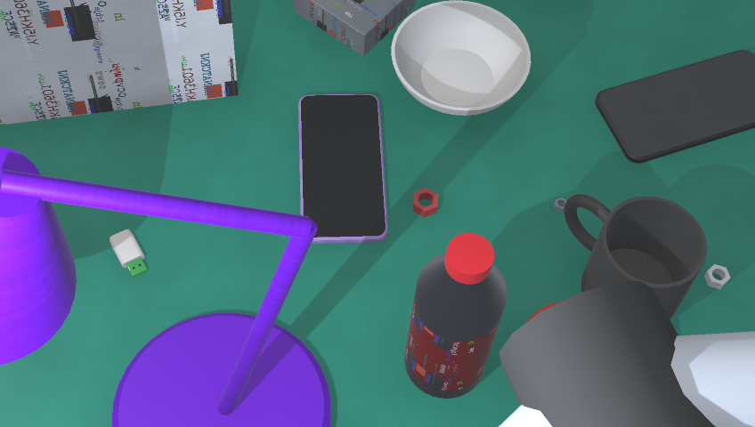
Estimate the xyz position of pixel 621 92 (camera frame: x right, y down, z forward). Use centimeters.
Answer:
(20.8, -10.4, 101.6)

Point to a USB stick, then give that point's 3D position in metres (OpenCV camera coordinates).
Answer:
(128, 253), at (-0.190, 0.030, 0.910)

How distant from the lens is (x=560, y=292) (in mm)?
922

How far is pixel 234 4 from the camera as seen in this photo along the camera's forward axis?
1055 mm

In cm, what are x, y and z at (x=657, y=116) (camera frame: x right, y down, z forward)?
(23.6, -8.1, 100.4)

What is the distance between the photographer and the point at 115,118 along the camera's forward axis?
0.98m

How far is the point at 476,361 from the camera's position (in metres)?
0.83

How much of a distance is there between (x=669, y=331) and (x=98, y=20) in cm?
54.1

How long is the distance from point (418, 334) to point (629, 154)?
281 millimetres

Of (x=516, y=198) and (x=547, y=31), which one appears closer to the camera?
(x=516, y=198)

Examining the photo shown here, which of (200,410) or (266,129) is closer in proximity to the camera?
(200,410)

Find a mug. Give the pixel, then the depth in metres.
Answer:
(641, 245), 0.933 metres

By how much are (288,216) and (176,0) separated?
32.2 centimetres

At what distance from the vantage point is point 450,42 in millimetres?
1036

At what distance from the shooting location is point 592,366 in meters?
0.49

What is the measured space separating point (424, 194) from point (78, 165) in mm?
279

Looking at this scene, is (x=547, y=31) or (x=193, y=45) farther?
(x=547, y=31)

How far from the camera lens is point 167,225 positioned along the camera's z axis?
93.5 cm

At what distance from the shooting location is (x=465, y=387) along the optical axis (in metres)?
0.86
